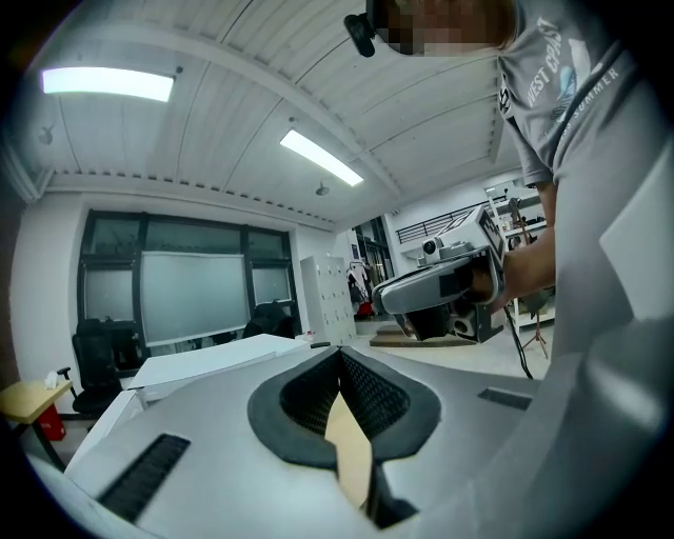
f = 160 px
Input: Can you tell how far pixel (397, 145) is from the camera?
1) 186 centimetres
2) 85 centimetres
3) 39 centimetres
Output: 1
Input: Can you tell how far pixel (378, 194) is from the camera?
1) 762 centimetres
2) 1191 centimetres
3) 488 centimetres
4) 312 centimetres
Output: 4
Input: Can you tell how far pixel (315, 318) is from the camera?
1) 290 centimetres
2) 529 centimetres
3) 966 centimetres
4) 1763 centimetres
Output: 1
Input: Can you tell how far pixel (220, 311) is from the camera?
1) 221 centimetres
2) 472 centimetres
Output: 1
